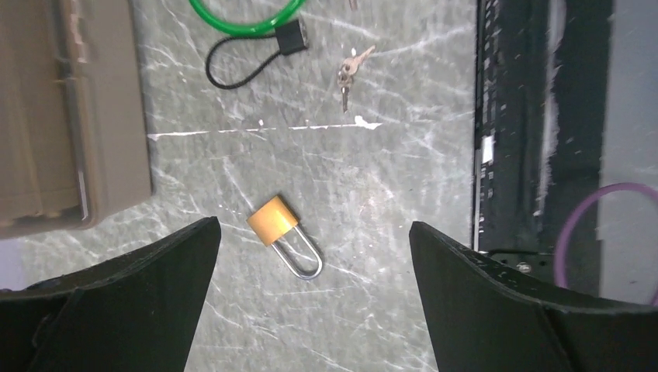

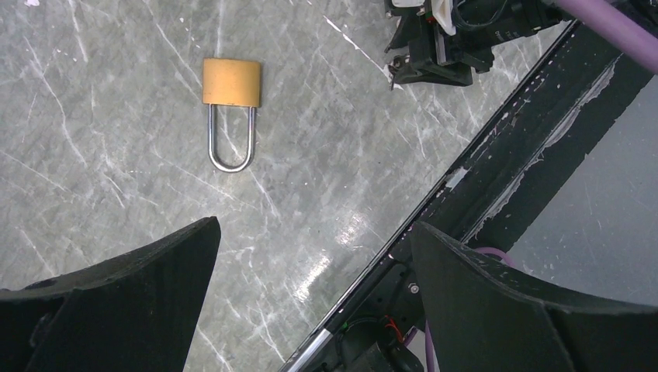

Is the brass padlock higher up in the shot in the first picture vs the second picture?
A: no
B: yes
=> A
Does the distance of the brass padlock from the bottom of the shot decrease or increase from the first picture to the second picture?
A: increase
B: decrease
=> A
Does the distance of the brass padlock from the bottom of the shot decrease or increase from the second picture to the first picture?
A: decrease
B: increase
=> A
